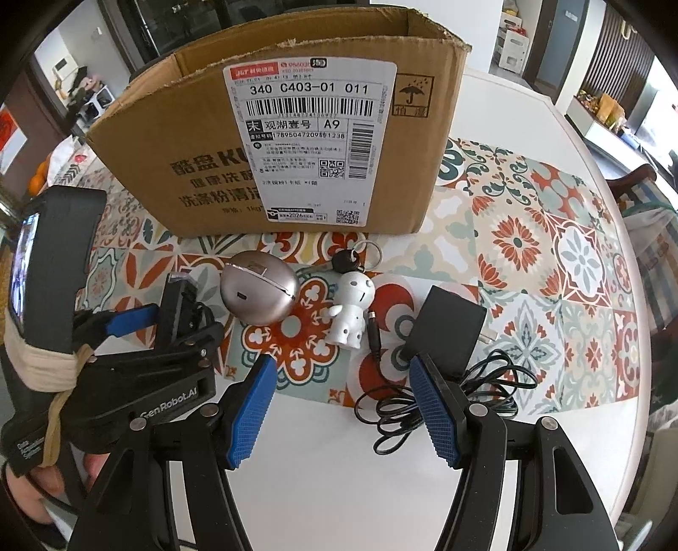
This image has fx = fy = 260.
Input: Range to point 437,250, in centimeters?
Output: 20 cm
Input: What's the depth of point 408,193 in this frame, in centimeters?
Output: 15 cm
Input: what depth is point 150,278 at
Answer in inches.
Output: 8 in
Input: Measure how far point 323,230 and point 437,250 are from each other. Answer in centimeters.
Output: 9 cm
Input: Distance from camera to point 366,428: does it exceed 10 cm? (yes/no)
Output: yes
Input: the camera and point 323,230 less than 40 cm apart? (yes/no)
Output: yes
